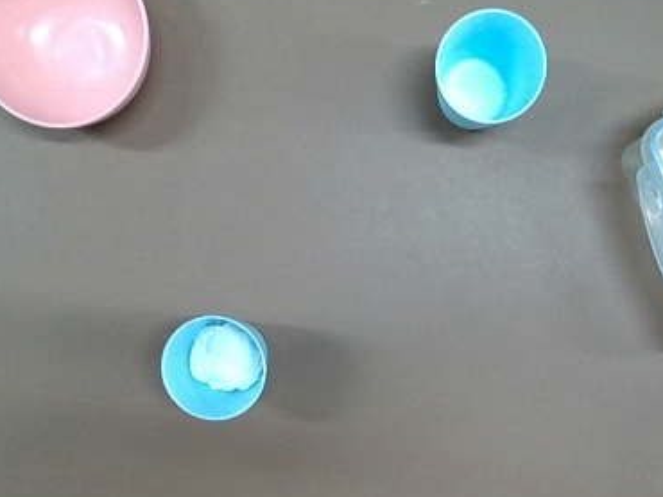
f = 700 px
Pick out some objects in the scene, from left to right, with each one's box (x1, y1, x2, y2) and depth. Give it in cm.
1. blue cup: [161, 316, 269, 422], 54.4 cm
2. white crumpled ball: [188, 323, 263, 391], 56.6 cm
3. blue cup: [435, 9, 547, 129], 53.9 cm

